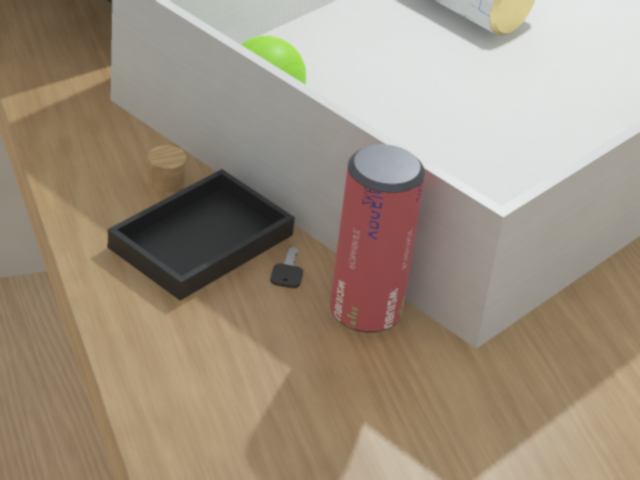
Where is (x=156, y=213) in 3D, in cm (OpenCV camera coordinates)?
(-12.3, -2.0, 127.5)

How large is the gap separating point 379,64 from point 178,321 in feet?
1.264

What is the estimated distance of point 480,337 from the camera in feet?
3.951

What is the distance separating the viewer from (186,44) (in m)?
1.304

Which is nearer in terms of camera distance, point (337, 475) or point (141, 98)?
point (337, 475)

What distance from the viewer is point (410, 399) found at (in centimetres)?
116.1

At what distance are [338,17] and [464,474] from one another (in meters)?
0.564

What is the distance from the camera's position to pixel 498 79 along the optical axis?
1483 mm

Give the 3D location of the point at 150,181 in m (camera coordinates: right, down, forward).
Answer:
(-0.132, -0.046, 1.317)

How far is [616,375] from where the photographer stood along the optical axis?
120.0cm

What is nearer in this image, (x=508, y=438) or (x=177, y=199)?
(x=508, y=438)

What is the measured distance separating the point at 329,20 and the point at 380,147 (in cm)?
40.0

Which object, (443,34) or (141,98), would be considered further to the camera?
(443,34)

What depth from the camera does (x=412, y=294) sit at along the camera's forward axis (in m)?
1.234

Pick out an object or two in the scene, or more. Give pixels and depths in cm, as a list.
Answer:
- can (376, 237): 115.2 cm

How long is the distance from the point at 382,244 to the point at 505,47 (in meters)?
0.430

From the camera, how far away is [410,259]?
1186 mm

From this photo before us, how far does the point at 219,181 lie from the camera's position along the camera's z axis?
1.316 metres
